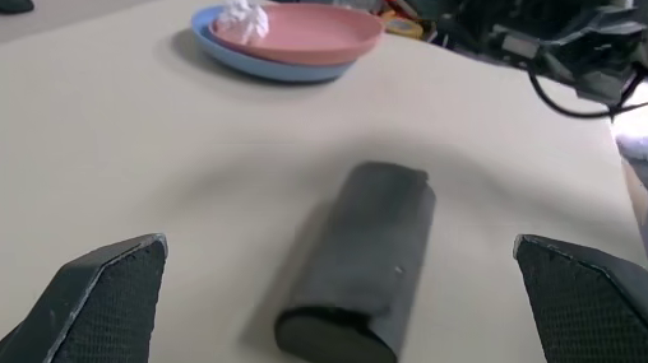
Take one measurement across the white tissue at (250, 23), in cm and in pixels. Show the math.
True size: about 5.6 cm
Opposite edges: (224, 10), (268, 32)
Size in the image = sqrt((268 - 224)^2 + (32 - 10)^2) = 49 px
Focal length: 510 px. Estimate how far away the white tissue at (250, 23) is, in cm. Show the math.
Depth = focal length * true size / size in the image = 510 * 5.6 / 49 = 58.3 cm
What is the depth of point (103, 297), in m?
0.074
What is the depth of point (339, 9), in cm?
63.1
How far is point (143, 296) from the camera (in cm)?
8.9
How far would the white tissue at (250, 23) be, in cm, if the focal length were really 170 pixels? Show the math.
Depth = focal length * true size / size in the image = 170 * 5.6 / 49 = 19.4 cm
